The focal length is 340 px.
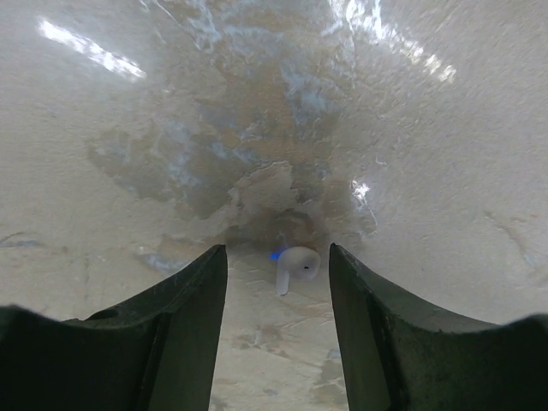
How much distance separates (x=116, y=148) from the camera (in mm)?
135

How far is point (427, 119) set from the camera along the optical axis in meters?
0.128

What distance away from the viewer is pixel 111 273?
0.549 feet

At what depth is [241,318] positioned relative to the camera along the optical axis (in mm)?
182

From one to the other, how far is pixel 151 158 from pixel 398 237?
0.113 m

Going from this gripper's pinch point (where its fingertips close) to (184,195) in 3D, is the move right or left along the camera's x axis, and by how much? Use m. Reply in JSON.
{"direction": "left", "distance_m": 0.040}

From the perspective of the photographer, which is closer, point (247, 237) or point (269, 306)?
point (247, 237)

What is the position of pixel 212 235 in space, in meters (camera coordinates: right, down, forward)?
(-0.031, 0.011, 0.155)

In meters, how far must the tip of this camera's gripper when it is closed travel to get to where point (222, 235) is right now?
0.027

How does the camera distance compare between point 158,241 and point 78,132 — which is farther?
point 158,241

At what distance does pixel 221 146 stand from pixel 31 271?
12.0cm

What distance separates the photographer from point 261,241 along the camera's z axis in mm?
157

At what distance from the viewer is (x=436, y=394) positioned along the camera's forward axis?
0.054 m

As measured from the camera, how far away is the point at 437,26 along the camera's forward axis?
0.112m

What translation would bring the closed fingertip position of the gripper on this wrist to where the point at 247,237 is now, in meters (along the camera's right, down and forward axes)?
(-0.014, -0.006, 0.006)

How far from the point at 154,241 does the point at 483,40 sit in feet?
0.505

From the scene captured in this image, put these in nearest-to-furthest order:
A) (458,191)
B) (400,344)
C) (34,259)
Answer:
1. (400,344)
2. (458,191)
3. (34,259)

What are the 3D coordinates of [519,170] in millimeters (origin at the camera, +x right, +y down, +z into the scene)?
(99, -16, 138)

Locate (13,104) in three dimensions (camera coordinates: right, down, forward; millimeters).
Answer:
(-101, -40, 126)

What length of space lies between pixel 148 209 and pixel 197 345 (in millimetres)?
75

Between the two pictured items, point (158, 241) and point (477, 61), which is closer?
point (477, 61)

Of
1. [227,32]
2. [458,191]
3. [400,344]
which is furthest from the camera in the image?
[458,191]

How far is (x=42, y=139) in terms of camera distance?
0.436 ft

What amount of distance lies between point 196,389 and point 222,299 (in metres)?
0.042

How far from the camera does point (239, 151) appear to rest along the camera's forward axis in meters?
0.135

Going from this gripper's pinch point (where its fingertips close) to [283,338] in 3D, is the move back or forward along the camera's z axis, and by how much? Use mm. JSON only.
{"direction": "forward", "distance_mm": 40}
